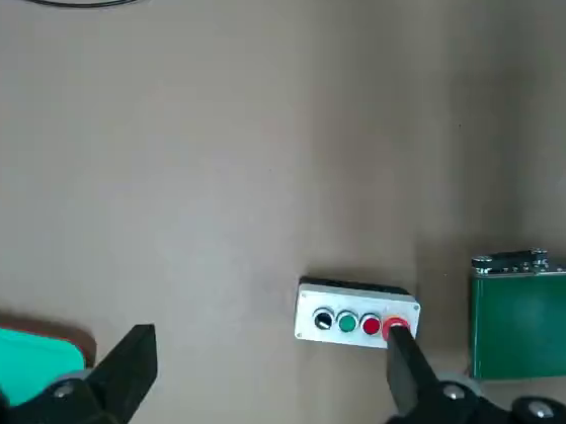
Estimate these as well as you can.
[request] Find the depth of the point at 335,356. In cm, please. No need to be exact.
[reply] Its depth is about 62 cm.
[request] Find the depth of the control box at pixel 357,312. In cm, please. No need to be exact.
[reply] Its depth is about 54 cm.
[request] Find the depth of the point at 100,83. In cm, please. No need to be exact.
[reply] Its depth is about 58 cm.
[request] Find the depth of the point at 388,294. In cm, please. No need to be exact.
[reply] Its depth is about 57 cm.
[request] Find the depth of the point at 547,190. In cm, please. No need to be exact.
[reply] Its depth is about 59 cm.
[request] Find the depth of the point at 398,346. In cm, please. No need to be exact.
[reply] Its depth is about 12 cm.
